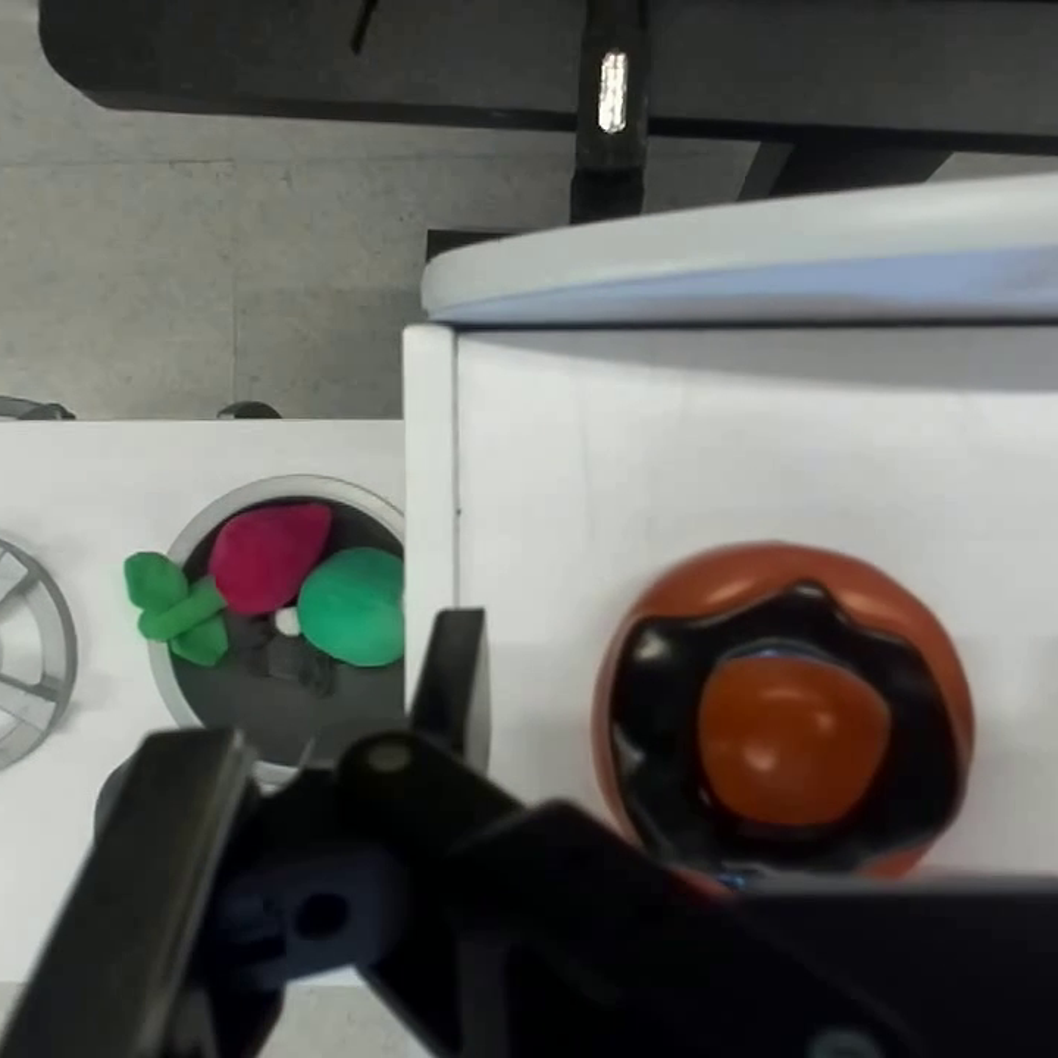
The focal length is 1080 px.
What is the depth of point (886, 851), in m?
0.166
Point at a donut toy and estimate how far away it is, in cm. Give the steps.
Pixel: (792, 735)
Edge pixels: (593, 722), (968, 702)
Span in pixels = sqrt((968 - 593)^2 + (722 - 702)^2) = 376 px
True span ≈ 5.8 cm
Depth = focal length * true span / span in pixels = 1080 * 5.8 / 376 = 16.7 cm
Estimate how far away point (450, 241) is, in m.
1.015
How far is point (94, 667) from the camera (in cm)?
58.1
